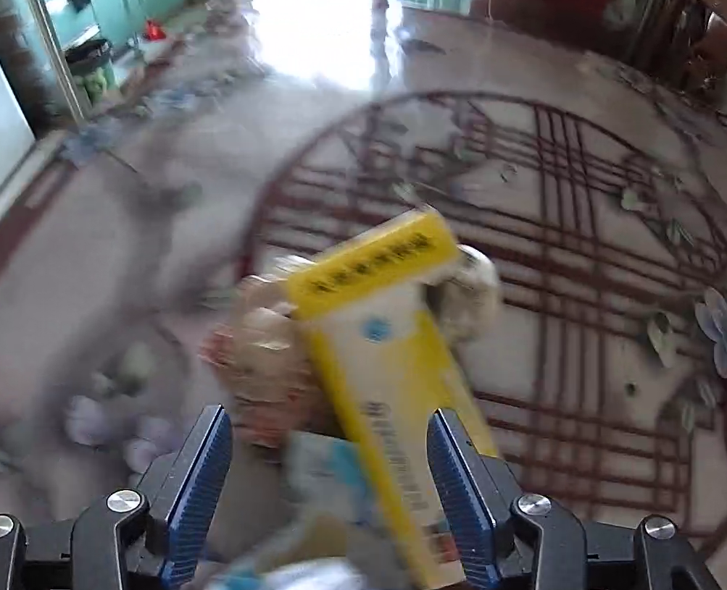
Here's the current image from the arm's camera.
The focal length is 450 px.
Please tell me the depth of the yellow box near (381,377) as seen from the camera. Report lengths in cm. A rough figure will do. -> about 17 centimetres
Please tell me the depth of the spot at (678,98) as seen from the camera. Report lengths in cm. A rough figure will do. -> about 47 centimetres
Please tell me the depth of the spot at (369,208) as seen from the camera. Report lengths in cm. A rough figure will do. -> about 30 centimetres
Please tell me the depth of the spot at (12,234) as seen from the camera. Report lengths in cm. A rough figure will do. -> about 28 centimetres
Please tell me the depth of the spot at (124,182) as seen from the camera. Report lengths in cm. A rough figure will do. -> about 31 centimetres
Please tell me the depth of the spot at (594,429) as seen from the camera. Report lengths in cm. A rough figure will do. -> about 23 centimetres
